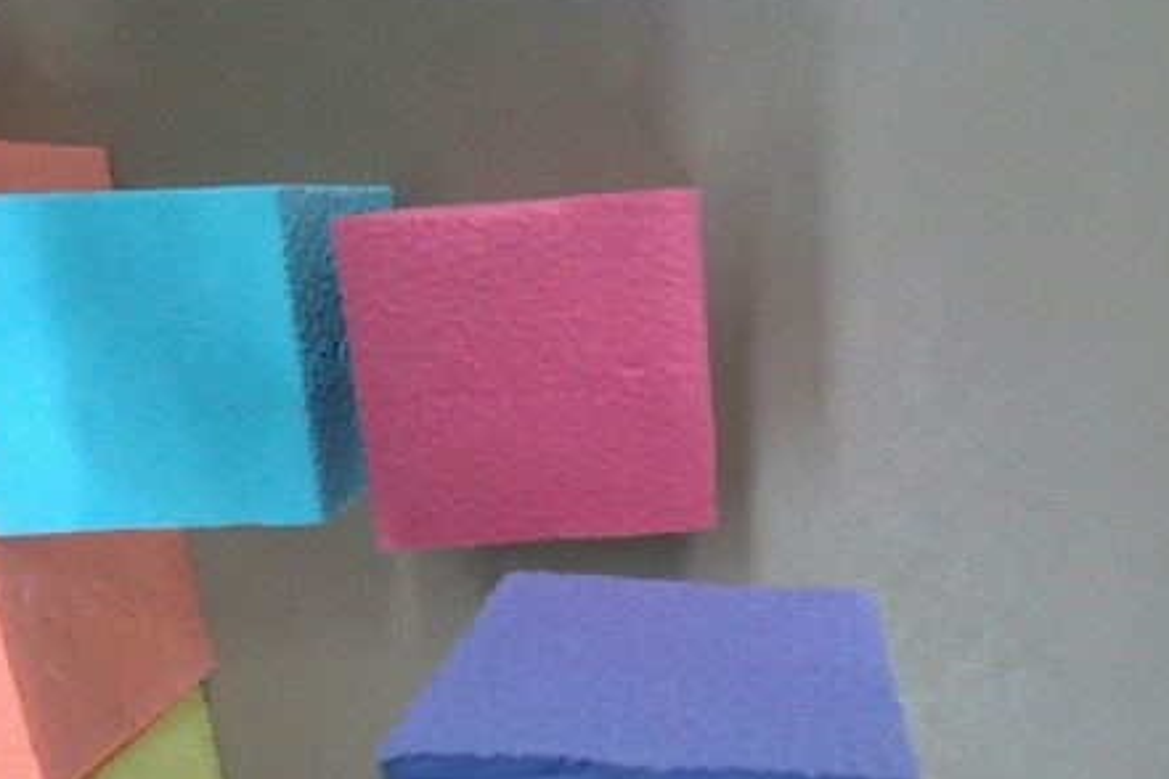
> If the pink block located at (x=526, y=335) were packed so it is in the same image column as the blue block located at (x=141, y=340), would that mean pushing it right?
no
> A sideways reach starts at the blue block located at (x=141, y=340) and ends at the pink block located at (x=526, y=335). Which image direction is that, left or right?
right
